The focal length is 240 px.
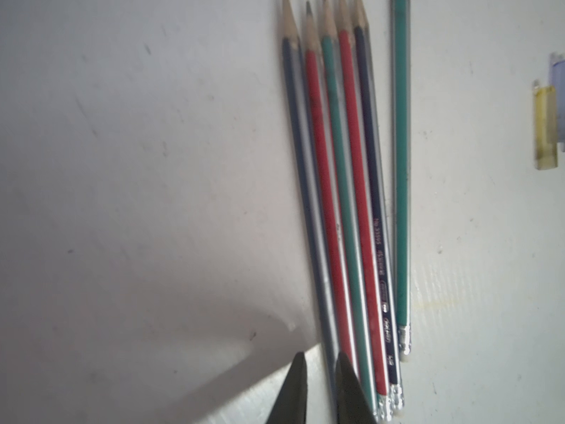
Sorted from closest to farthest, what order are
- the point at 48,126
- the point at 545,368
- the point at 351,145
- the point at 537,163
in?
the point at 48,126 → the point at 351,145 → the point at 537,163 → the point at 545,368

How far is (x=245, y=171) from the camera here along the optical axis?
0.09 m

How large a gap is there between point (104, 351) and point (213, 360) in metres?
0.03

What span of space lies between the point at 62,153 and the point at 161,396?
0.262ft

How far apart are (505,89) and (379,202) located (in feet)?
0.37

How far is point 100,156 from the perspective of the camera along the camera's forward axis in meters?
0.08

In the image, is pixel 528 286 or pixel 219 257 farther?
pixel 528 286

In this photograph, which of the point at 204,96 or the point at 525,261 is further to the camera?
the point at 525,261

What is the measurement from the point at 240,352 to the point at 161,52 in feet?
0.33

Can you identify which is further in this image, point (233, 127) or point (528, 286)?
point (528, 286)

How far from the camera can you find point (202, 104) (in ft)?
0.28

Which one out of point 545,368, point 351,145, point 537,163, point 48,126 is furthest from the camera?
point 545,368

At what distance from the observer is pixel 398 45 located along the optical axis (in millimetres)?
107

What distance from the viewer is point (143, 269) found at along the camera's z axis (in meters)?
0.08

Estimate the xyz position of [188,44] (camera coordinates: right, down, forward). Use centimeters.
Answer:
(-3.0, -5.1, 8.5)

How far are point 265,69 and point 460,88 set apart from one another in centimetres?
10.7

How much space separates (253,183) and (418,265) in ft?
0.31

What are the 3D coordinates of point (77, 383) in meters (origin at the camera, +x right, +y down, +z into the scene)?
(-0.064, 0.051, 0.080)

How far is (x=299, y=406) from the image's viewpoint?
0.218ft

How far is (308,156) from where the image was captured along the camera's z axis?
0.10 meters

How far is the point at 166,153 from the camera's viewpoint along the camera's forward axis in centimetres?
8.4

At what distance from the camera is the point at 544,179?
0.15 m

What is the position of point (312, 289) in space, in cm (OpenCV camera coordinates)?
(1.4, 3.2, 10.2)
